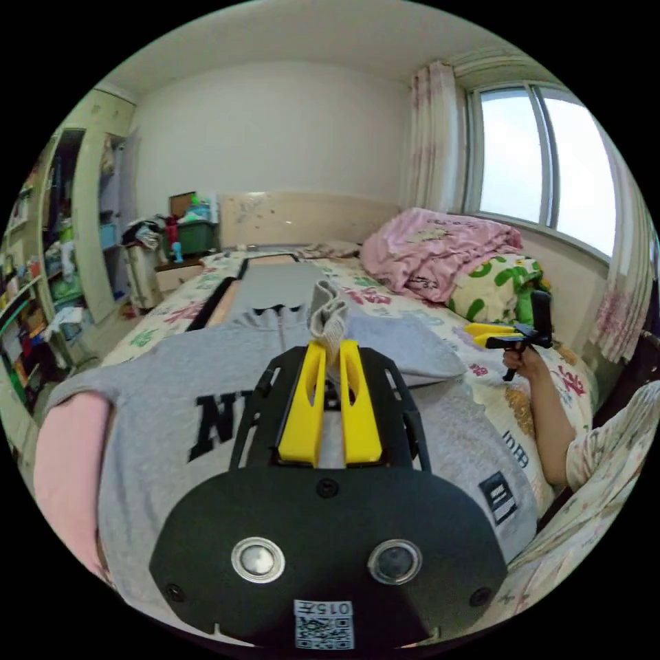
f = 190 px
Q: Measure how far the crumpled pink blanket at (433, 252) and the spot at (380, 271) are from each other. Give it in meters.
A: 0.4m
Q: I'd like the distance from the camera to the spot at (245, 326). Give it in meters.
A: 0.7m
Q: Measure how far the spot at (245, 326) and the spot at (432, 185) are from each other. Give it in meters.
A: 2.8m
